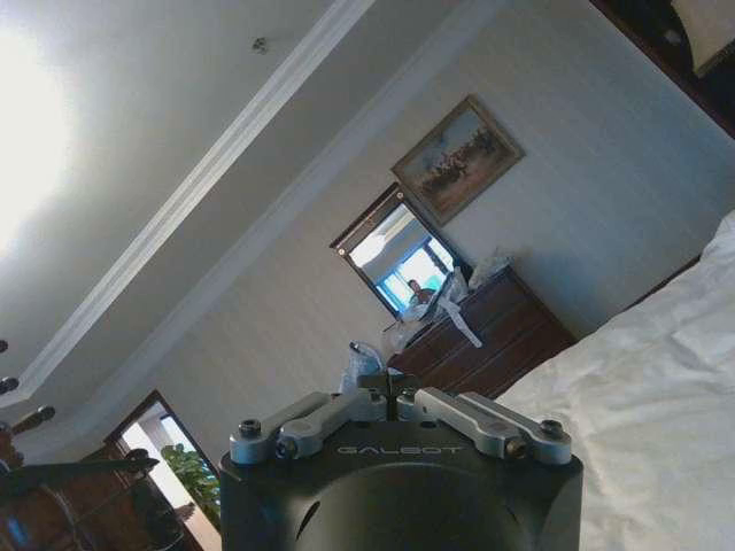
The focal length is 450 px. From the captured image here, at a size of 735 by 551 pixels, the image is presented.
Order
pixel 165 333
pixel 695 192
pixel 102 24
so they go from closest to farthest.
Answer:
pixel 102 24
pixel 695 192
pixel 165 333

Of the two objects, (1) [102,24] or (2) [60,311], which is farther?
(2) [60,311]

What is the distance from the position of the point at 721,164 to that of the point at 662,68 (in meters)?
0.75

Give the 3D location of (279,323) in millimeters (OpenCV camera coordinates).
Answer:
(-727, 391, 3976)

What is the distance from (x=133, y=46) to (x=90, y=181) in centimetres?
79.1

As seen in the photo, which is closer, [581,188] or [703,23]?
[703,23]

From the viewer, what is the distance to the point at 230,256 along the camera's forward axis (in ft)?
12.94

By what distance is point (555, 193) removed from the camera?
3.23 metres

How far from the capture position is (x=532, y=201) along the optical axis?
3280 millimetres

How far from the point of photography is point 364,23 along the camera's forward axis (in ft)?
8.63

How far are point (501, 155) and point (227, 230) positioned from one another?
7.178 feet

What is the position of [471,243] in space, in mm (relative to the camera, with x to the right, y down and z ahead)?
(837, -269, 3433)

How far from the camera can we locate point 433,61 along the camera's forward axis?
339.3cm

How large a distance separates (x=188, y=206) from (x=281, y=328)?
4.738 feet

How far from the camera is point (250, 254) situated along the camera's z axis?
3.97 meters

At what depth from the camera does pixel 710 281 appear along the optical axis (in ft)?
3.84

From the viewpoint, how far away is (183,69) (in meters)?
2.14

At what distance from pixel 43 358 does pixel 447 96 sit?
12.089 feet

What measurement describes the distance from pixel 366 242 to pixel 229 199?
111.3 cm

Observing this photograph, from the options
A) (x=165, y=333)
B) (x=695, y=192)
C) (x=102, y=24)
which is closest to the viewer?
(x=102, y=24)

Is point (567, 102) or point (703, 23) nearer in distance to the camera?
point (703, 23)

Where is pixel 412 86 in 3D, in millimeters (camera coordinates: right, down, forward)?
(393, -1488, 3454)

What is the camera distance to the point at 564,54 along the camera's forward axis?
10.286 ft
